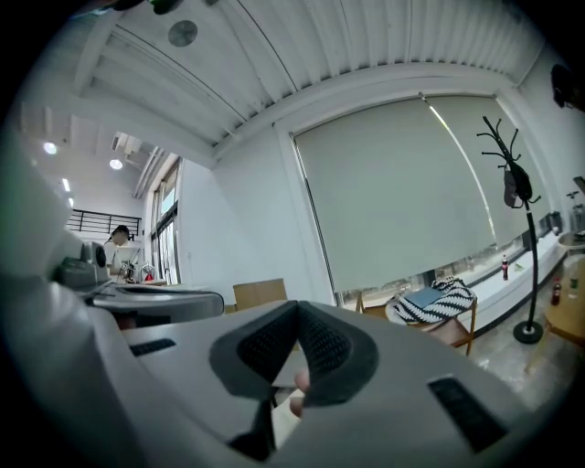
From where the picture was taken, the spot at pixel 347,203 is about 1.2 m away.
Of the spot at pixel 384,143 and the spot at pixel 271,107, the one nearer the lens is the spot at pixel 384,143.
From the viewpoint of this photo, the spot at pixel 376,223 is 1.1 m away.
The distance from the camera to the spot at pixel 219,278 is 1.5 m.
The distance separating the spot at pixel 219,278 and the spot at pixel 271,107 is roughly 2.1 m.
